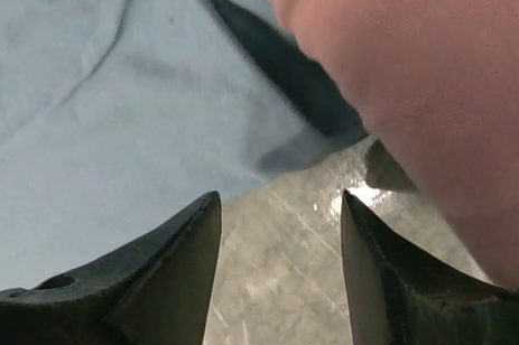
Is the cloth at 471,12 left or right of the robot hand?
Right for the cloth at 471,12.
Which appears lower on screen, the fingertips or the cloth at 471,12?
The fingertips are lower in the picture.
